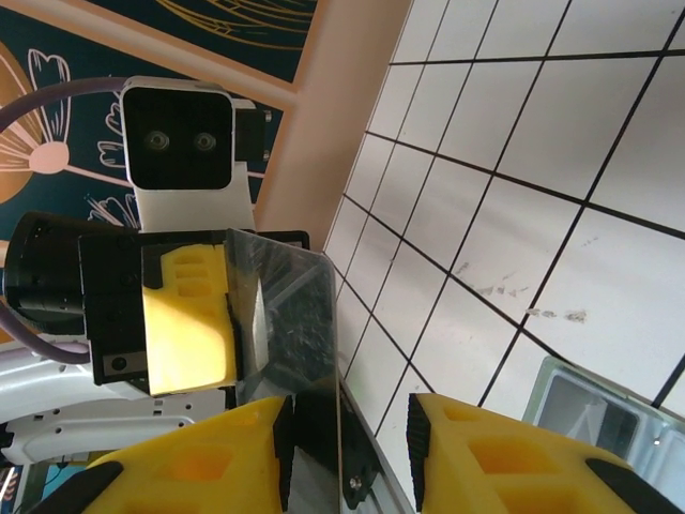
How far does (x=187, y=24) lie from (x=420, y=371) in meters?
0.551

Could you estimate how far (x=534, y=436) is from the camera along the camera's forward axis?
69mm

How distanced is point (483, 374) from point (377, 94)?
0.452m

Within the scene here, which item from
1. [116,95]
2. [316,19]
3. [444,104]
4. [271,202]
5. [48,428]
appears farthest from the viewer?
[271,202]

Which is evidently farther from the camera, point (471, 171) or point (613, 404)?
point (471, 171)

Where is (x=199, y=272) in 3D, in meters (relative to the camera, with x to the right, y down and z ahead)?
(-0.050, 0.004, 0.149)

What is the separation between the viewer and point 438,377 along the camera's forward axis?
0.389 meters

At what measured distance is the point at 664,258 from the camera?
23.8cm

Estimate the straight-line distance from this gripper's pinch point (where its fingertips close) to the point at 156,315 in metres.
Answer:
0.071

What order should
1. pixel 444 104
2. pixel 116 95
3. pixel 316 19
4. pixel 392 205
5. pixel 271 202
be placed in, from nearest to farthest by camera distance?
pixel 444 104, pixel 392 205, pixel 116 95, pixel 316 19, pixel 271 202

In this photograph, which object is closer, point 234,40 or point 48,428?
point 48,428

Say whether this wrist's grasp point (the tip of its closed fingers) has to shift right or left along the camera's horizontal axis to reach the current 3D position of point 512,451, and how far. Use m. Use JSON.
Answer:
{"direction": "right", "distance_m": 0.026}

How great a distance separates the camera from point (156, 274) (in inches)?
5.59

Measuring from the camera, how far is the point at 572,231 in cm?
29.5

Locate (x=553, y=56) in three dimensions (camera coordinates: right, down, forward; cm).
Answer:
(17.2, -16.7, 34.0)

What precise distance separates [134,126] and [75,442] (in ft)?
1.203

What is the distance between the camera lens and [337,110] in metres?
0.680

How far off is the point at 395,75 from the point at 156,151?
19.37 inches

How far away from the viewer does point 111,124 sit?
597 millimetres

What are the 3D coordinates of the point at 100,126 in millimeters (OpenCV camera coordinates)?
(-343, -191, 594)

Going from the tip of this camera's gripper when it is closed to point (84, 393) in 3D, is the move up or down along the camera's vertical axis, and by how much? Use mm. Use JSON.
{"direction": "down", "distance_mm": 68}

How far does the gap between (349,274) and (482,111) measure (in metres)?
0.277

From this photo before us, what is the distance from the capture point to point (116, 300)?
0.588 ft

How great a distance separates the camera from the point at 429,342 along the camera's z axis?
0.410 meters

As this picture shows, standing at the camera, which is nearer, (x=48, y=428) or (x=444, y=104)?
(x=48, y=428)

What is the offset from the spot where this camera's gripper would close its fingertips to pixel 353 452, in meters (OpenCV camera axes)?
(0.011, 0.176, 0.371)
